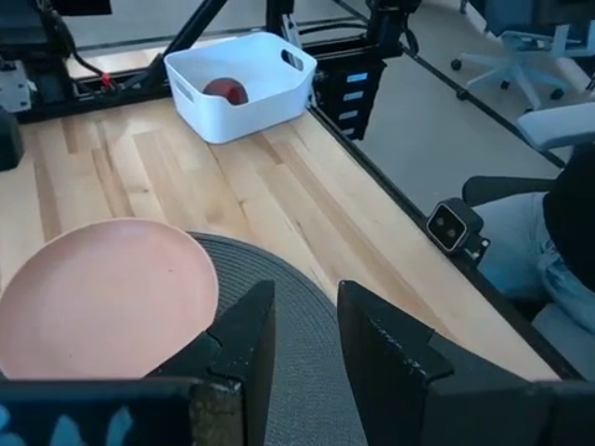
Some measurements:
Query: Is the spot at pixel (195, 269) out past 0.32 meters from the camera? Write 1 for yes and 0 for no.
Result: 1
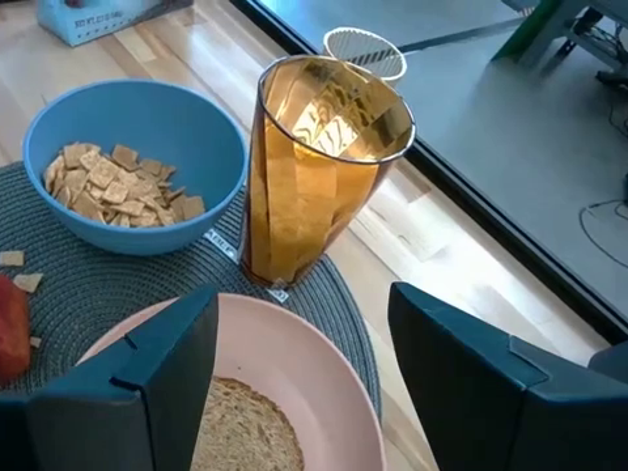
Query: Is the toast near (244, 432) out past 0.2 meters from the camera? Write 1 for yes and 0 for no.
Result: 1
